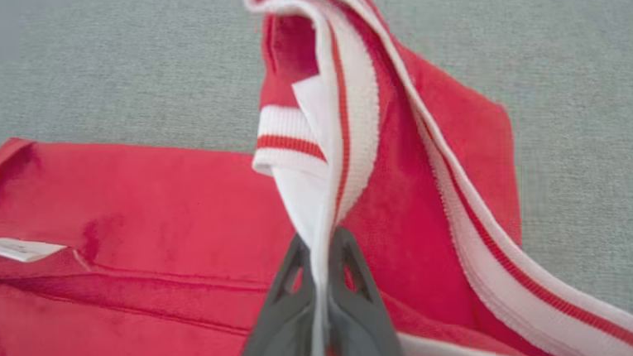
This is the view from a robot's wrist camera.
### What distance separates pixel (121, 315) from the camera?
about 18.7 cm

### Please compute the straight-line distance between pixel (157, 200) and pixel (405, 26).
about 18.2 cm

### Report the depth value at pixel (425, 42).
about 25.5 cm

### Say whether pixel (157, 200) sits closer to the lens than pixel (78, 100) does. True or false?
true

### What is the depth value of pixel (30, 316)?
about 18.6 cm

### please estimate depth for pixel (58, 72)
about 28.0 cm

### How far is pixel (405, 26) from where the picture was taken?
about 26.4 cm

